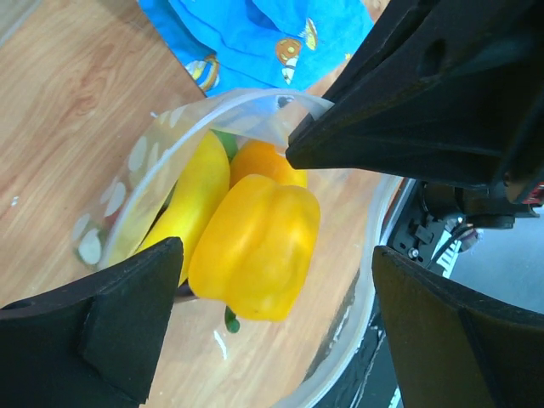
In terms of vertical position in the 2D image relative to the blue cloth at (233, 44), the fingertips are further down.
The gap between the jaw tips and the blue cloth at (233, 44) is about 0.31 m.
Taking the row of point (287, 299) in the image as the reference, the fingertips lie above it.
